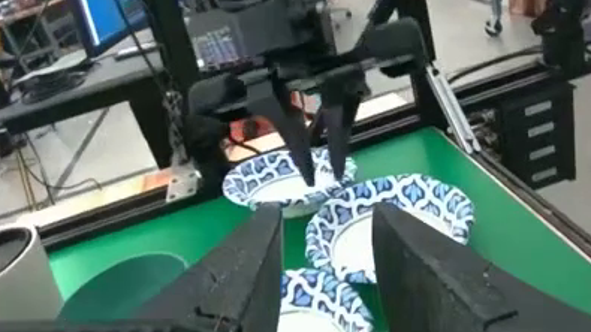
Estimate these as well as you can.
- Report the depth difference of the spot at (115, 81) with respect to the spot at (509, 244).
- 58.3 cm
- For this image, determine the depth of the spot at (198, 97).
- 38.7 cm
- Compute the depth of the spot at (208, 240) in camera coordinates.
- 68.1 cm
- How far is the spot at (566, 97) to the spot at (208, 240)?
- 62.5 cm
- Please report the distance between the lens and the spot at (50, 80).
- 118.0 cm
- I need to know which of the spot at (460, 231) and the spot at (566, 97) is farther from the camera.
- the spot at (566, 97)
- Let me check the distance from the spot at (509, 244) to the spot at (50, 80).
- 110.7 cm
